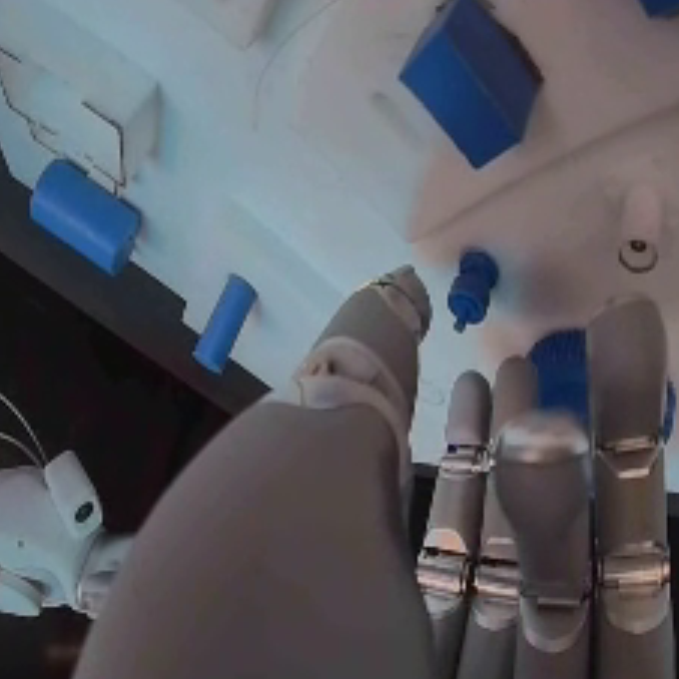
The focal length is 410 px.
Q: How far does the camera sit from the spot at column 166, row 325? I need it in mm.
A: 409
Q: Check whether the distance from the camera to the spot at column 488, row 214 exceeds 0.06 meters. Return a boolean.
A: true
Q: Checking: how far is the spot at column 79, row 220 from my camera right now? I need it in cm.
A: 20.1
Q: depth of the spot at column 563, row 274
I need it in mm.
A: 116
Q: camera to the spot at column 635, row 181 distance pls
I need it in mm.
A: 81
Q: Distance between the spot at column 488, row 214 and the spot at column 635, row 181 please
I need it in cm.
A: 4.4
